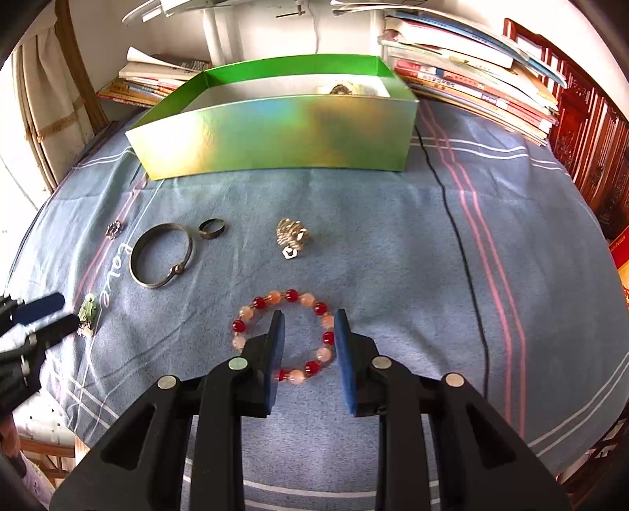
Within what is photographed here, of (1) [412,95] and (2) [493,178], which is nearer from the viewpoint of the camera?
(1) [412,95]

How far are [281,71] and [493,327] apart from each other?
0.40m

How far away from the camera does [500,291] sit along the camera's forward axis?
13.7 centimetres

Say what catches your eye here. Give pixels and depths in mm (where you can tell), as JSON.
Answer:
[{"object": "metal bangle", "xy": [161, 255]}, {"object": "dark ring", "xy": [212, 228]}, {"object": "silver brooch", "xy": [293, 236], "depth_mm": 156}, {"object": "open shiny green box", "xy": [275, 133], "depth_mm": 183}]

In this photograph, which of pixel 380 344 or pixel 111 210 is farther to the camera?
pixel 111 210

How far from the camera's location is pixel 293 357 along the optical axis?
0.418ft

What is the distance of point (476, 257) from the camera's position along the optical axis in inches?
6.10

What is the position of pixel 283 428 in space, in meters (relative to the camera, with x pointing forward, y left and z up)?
(0.104, 0.016, -0.091)

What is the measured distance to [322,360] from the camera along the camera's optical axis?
124mm

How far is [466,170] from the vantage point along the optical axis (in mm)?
208

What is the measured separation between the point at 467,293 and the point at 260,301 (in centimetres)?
13.6

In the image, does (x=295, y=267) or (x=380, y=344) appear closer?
(x=380, y=344)

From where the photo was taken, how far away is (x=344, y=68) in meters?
0.28

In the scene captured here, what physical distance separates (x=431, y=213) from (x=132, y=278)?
25.3 cm

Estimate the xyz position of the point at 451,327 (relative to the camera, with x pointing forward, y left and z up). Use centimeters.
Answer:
(12.9, -8.5, -4.4)

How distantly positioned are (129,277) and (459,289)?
25.5 cm

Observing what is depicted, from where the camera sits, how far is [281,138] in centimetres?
18.8

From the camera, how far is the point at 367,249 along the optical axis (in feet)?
0.54
